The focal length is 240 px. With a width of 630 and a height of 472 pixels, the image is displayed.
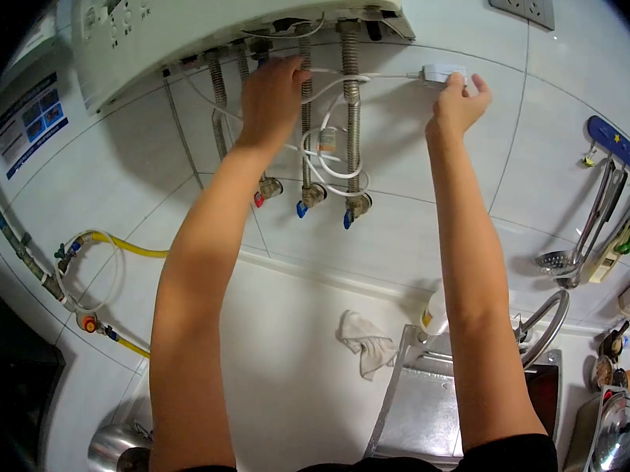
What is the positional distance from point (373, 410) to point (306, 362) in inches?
9.68

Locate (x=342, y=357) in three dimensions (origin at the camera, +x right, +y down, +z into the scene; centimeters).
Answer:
(7.4, 34.4, 61.9)

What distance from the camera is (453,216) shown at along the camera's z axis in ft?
0.78

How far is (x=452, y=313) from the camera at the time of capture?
9.57 inches

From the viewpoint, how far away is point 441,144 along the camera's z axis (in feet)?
0.76

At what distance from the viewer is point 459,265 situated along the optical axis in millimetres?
230

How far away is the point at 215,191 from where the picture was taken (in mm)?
228

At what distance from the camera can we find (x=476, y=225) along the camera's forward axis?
0.22 meters

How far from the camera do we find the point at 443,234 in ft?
0.84

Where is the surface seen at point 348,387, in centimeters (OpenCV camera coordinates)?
(8.7, 41.3, 56.1)

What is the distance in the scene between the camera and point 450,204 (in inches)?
9.37

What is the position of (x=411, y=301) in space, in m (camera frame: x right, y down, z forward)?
(0.290, 0.197, 0.665)

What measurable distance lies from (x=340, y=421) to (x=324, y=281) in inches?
17.01

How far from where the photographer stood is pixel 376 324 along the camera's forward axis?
76.3cm

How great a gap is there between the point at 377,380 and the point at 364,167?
53.2 centimetres
